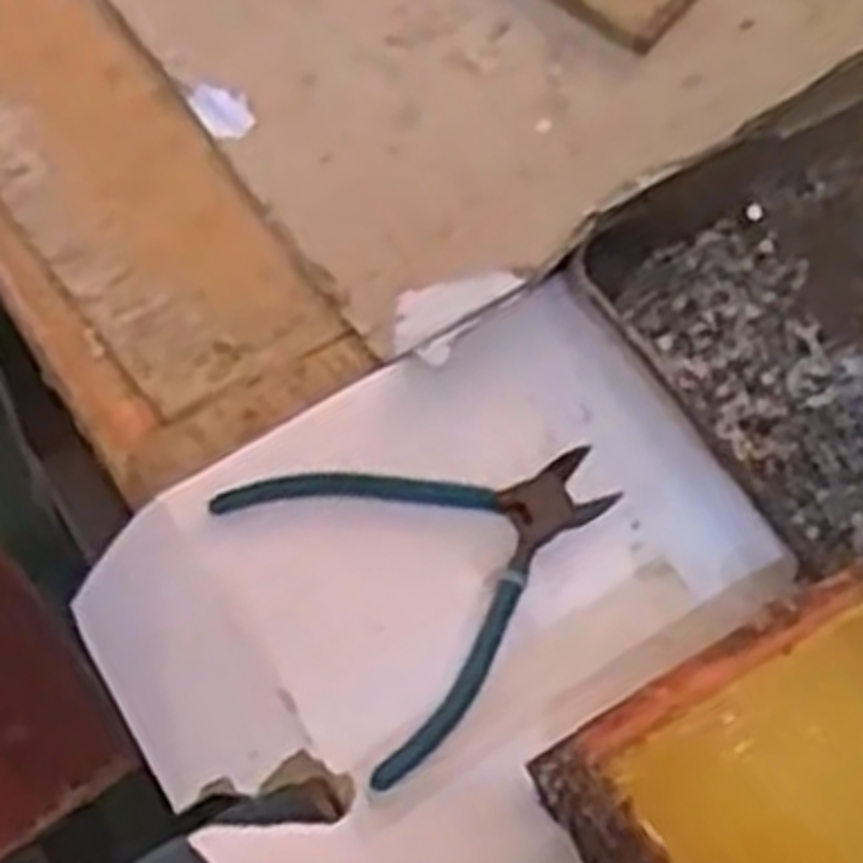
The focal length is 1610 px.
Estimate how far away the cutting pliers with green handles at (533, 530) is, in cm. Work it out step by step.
Endpoints: (587, 447), (372, 795)
True size: about 15.1 cm
Size in pixels = sqrt((587 - 372)^2 + (795 - 447)^2) = 409 px
Distance = focal length * true size / size in pixels = 1610 * 15.1 / 409 = 59.4 cm
